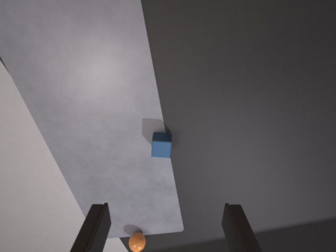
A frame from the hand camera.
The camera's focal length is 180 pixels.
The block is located 21.3 centimeters from the end effector's fingertips.
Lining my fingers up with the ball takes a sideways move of 7.6 centimeters left.
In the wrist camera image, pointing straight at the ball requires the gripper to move down.
